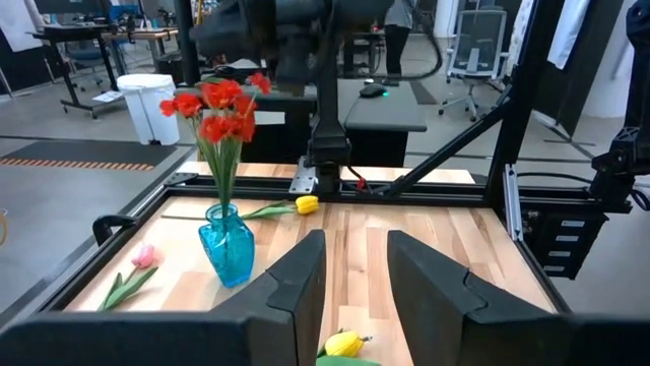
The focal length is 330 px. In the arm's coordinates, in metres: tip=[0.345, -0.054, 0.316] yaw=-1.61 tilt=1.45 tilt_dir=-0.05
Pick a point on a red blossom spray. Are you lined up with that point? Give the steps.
Red blossom spray: pixel (218, 106)
Going straight down, the gripper lands: below the picture
Gap right in the picture ≈ -0.158 m
Gap up in the picture ≈ 0.358 m
Picture right, in the arm's axes = (cos(yaw), sin(yaw)) = (cos(-1.61), sin(-1.61)) = (-0.039, -0.999)
Picture up, in the arm's axes = (-sin(yaw), cos(yaw)) = (0.999, -0.039)
Move = gap right * picture right + gap up * picture up = -0.158 * (-0.039, -0.999) + 0.358 * (0.999, -0.039) = (0.364, 0.144) m
Target = tip + move = (0.345, -0.054) + (0.364, 0.144) = (0.709, 0.090) m
Distance to move = sqrt(0.364^2 + 0.144^2) = 0.391 m
Lined up (within 0.02 m)? 0.391 >= 0.02, so no
